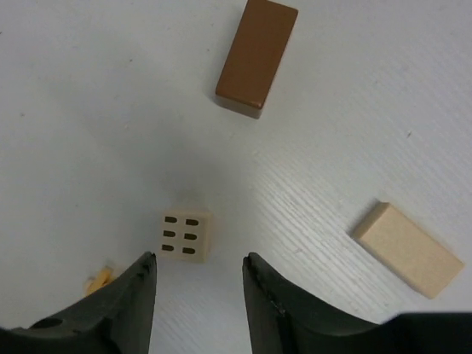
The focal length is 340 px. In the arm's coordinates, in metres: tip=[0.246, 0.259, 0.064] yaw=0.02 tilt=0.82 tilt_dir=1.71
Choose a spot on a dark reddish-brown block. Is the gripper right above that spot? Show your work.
Dark reddish-brown block: at (256, 56)
Spot straight below the gripper: (215, 238)
Error right in the image ≈ 0.027 m
Error up in the image ≈ 0.107 m
Image right, in the arm's axes = (cos(yaw), sin(yaw)) = (cos(0.02), sin(0.02)) = (1.000, 0.020)
Image up, in the arm's axes = (-sin(yaw), cos(yaw)) = (-0.020, 1.000)
Move = error right × image right + error up × image up = 0.027 × (1.000, 0.020) + 0.107 × (-0.020, 1.000) = (0.025, 0.108) m
Goal = tip + move = (0.246, 0.259) + (0.025, 0.108) = (0.271, 0.367) m
Distance to move = √(0.025² + 0.108²) = 0.111 m
Lined up (within 0.02 m)? 0.111 ≥ 0.02, so no
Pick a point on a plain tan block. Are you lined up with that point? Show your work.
Plain tan block: at (407, 250)
Spot straight below the gripper: (215, 238)
Error right in the image ≈ 0.117 m
Error up in the image ≈ -0.004 m
Image right, in the arm's axes = (cos(yaw), sin(yaw)) = (cos(0.02), sin(0.02)) = (1.000, 0.020)
Image up, in the arm's axes = (-sin(yaw), cos(yaw)) = (-0.020, 1.000)
Move = error right × image right + error up × image up = 0.117 × (1.000, 0.020) + (-0.004) × (-0.020, 1.000) = (0.117, -0.002) m
Goal = tip + move = (0.246, 0.259) + (0.117, -0.002) = (0.363, 0.257) m
Distance to move = √(0.117² + (-0.002)²) = 0.117 m
Lined up (within 0.02 m)? 0.117 ≥ 0.02, so no
